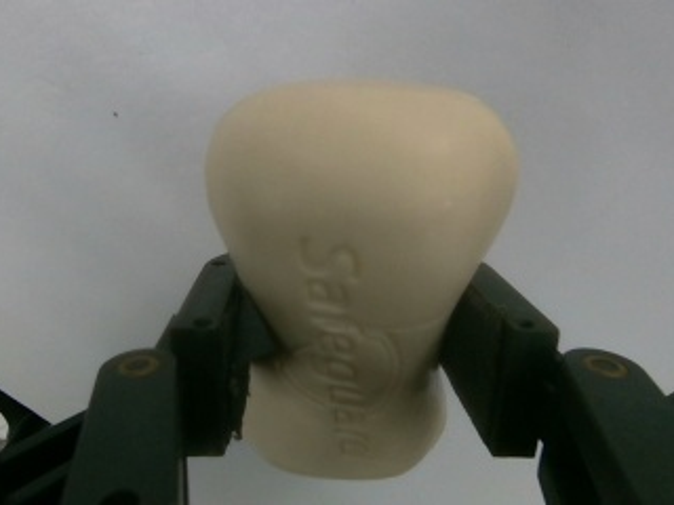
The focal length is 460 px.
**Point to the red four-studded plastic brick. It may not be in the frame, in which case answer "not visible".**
not visible

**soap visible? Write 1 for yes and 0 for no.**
1

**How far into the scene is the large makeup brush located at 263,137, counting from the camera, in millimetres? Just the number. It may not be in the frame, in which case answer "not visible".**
not visible

